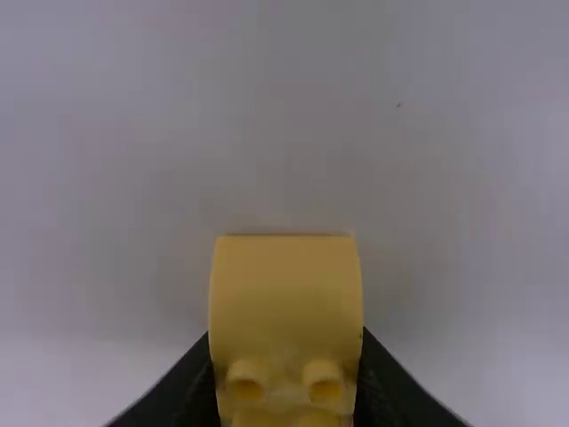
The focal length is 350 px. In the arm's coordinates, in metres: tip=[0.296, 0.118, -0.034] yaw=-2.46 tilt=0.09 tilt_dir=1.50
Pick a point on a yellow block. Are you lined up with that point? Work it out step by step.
Yellow block: at (284, 299)
Going straight down, the gripper lands at: (288, 345)
Offset right in the picture ≈ -0.001 m
Offset up in the picture ≈ 0.026 m
Picture right, in the arm's axes = (cos(yaw), sin(yaw)) = (cos(-2.46), sin(-2.46)) = (-0.777, -0.630)
Picture up, in the arm's axes = (-sin(yaw), cos(yaw)) = (0.630, -0.777)
Move = offset right * picture right + offset up * picture up = -0.001 * (-0.777, -0.630) + 0.026 * (0.630, -0.777) = (0.017, -0.020) m
New position = tip + move = (0.296, 0.118) + (0.017, -0.020) = (0.313, 0.098) m
Length of the move = sqrt(0.017^2 + (-0.020)^2) = 0.026 m
Lined up (within 0.02 m)? 0.026 >= 0.02, so no
